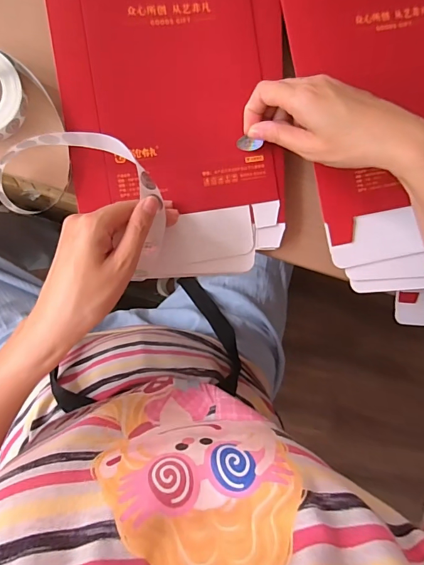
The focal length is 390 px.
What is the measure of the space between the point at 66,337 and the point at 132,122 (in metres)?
0.193

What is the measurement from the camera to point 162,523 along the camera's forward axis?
225 millimetres

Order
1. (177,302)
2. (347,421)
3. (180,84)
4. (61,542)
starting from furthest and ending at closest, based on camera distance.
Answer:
(347,421), (177,302), (180,84), (61,542)

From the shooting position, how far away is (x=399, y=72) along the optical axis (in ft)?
1.238

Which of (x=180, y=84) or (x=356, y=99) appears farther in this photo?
(x=180, y=84)

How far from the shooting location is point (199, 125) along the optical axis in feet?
1.141

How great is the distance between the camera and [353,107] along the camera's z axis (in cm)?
28.1

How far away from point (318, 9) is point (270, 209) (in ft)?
0.634

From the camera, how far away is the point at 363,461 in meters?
1.231

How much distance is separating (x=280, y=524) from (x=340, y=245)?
0.779ft

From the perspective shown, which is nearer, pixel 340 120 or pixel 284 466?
pixel 284 466

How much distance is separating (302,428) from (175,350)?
3.258 ft

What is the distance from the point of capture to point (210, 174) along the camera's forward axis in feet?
1.150

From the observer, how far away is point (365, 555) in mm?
226

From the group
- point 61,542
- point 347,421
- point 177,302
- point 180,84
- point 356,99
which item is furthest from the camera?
point 347,421

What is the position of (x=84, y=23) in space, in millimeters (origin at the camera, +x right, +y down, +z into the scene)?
(-108, -221, 302)

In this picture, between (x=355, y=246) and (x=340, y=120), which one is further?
(x=355, y=246)

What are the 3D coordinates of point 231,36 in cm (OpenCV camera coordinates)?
(1.8, -22.8, 34.2)

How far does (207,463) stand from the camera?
0.830ft

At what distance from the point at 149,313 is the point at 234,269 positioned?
251 millimetres

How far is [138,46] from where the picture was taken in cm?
32.2

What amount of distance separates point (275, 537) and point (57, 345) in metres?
0.171

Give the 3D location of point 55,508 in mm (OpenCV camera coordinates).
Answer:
(-88, 124, 221)
